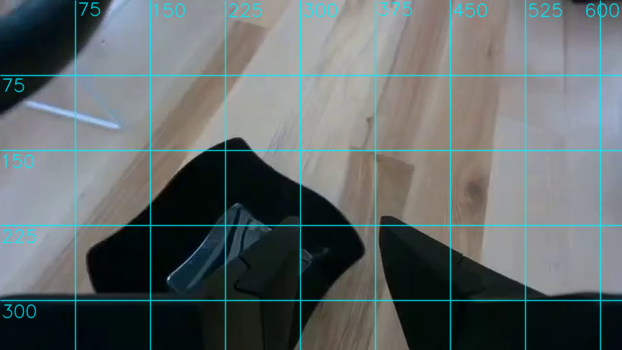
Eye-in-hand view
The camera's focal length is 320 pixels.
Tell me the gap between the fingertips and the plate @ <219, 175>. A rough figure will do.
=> Around 92 millimeters to the plate @ <219, 175>.
